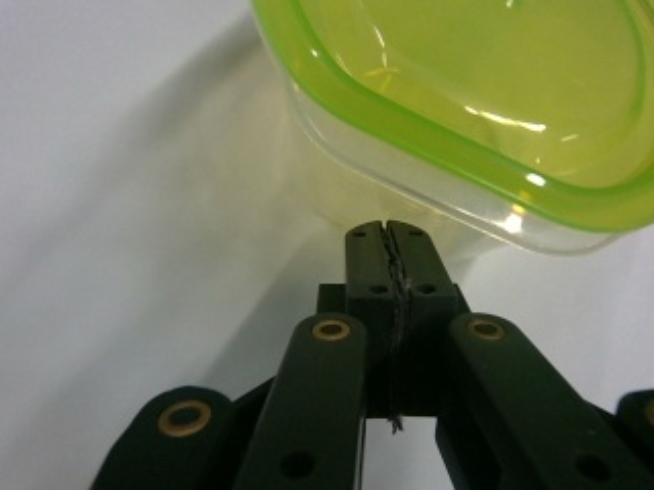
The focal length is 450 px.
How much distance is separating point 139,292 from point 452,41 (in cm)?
14.0

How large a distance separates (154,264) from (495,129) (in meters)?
0.120

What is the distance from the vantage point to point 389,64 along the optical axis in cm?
15.3

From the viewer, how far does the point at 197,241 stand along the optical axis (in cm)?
11.9

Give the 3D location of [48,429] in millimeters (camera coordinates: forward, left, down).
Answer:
(96, 60, 40)

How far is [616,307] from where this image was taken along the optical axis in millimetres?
136

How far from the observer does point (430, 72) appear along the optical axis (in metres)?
0.158

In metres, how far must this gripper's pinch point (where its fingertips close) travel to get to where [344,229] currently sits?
0.015

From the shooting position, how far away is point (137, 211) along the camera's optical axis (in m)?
0.119

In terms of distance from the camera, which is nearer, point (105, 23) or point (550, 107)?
point (105, 23)

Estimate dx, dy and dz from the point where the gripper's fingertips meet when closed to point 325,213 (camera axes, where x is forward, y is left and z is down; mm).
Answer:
(5, 14, -16)

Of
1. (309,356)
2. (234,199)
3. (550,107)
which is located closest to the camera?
(309,356)

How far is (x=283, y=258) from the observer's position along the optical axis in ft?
0.399

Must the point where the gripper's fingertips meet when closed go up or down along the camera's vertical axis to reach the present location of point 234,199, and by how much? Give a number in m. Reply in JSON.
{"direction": "up", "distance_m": 0.020}

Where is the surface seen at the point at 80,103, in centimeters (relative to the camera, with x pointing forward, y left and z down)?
(12.8, 7.0, -4.0)

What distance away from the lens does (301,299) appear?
11.8cm

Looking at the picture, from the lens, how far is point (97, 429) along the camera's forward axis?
0.321ft

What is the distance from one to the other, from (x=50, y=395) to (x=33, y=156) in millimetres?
62

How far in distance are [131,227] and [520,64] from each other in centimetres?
15.1

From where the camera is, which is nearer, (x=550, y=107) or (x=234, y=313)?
(x=234, y=313)

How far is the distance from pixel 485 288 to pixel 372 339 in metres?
0.064

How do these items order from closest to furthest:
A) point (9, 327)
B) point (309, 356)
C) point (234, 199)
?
point (309, 356)
point (9, 327)
point (234, 199)

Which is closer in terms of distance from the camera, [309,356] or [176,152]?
[309,356]

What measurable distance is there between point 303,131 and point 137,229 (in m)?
0.053

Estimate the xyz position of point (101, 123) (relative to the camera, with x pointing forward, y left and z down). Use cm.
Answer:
(12.7, 6.4, -3.4)

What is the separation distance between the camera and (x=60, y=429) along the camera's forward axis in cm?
9.7

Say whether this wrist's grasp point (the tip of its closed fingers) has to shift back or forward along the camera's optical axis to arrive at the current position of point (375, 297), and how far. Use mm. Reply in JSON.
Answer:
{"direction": "back", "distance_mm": 35}
